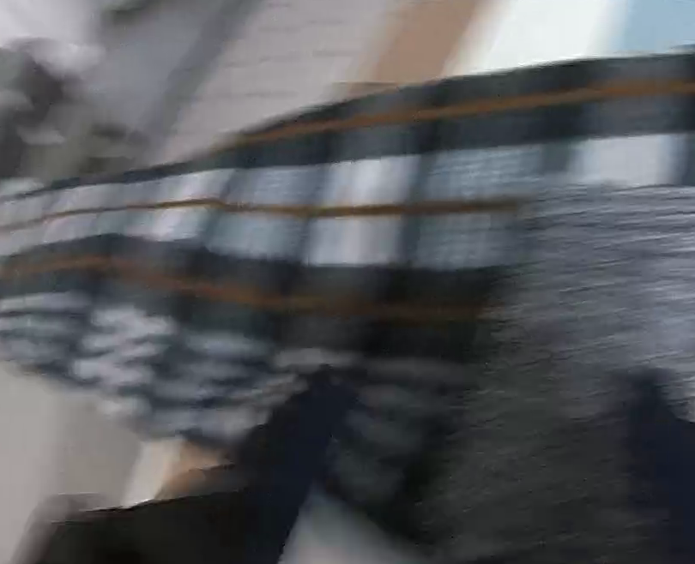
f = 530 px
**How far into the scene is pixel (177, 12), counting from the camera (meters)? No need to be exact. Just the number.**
1.79

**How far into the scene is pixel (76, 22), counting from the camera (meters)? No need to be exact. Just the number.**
2.31

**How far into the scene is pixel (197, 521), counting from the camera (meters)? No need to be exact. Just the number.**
0.07

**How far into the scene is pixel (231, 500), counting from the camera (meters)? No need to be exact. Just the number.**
0.08

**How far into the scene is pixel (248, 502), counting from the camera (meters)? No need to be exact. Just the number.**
0.08

